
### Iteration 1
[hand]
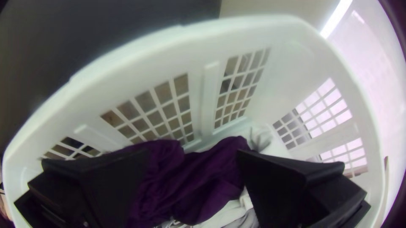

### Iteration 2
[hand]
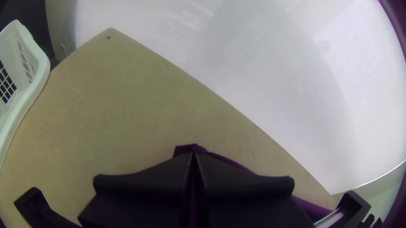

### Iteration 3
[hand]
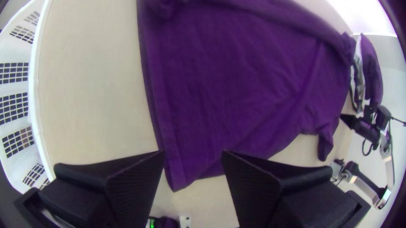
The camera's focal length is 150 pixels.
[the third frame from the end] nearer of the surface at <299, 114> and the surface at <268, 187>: The surface at <268, 187>
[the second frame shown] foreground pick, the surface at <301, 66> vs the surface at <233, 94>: The surface at <301, 66>
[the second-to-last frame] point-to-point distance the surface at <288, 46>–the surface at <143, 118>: 294 mm
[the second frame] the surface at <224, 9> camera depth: 223 mm
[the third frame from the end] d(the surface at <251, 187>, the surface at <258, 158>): 23 mm
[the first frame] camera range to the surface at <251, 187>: 82 mm
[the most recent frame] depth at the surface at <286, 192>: 39 mm
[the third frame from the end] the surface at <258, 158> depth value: 76 mm
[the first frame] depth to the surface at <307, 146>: 243 mm
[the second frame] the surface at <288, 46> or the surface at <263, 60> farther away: The surface at <263, 60>
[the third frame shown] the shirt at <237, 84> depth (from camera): 219 mm
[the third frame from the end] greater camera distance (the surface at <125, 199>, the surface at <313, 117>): The surface at <313, 117>
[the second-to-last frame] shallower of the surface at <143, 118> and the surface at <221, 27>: The surface at <143, 118>
